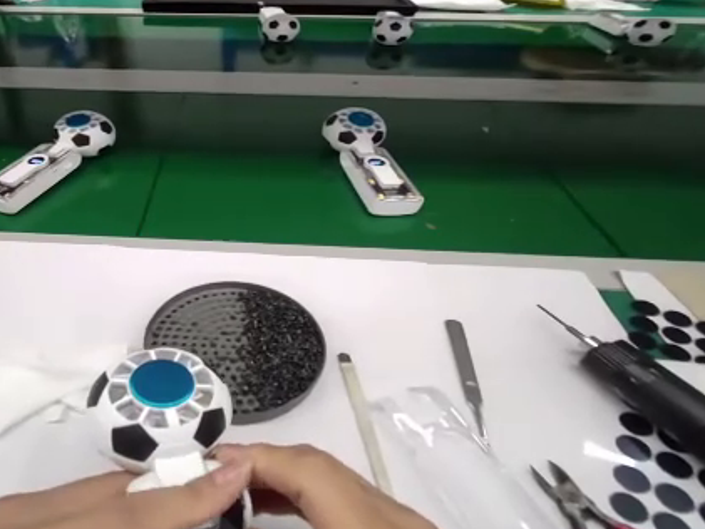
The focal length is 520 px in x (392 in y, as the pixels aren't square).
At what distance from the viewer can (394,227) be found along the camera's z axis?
512 mm

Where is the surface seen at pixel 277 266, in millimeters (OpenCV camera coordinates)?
(-56, 2, 411)

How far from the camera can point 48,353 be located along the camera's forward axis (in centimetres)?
33.3

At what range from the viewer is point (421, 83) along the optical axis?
2.453ft

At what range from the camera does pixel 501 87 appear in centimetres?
75.7

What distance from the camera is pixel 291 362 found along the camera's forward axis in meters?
0.356

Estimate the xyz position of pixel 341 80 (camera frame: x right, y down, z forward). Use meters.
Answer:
(-0.007, -0.332, 0.699)

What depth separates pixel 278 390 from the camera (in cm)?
34.4

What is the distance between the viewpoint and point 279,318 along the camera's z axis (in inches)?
14.85

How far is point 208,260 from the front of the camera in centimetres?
40.0

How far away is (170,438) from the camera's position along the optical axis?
0.224 m
